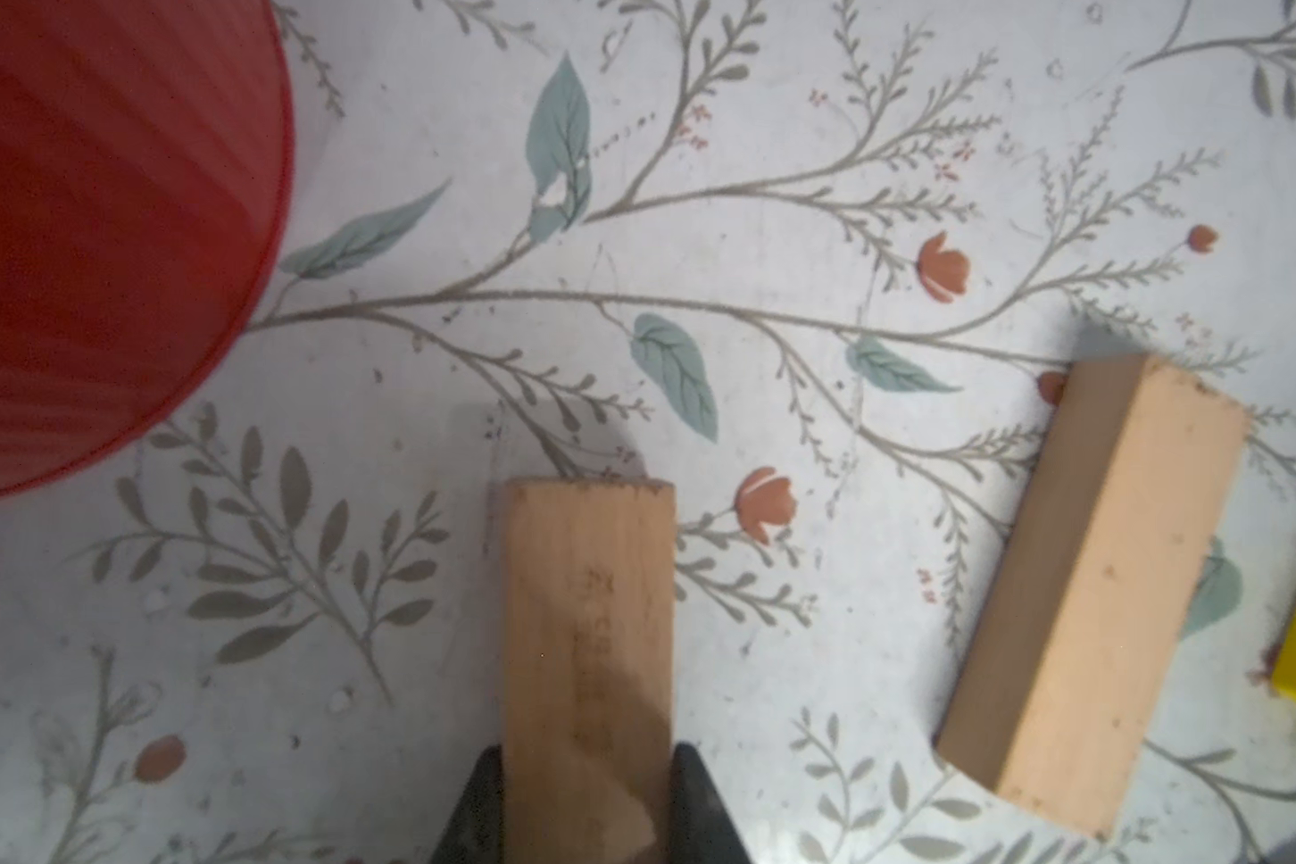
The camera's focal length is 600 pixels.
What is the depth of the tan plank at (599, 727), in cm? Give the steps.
Real size ≈ 2.4 cm
Edge pixels: (503, 727), (671, 728)
Apparent size = √((671 − 503)² + (728 − 727)²) = 168 px
Distance from the camera = focal length × real size ÷ apparent size = 600 × 2.4 ÷ 168 = 8.6 cm
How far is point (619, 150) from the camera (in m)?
0.103
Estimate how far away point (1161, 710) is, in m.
0.120
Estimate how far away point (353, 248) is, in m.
0.097
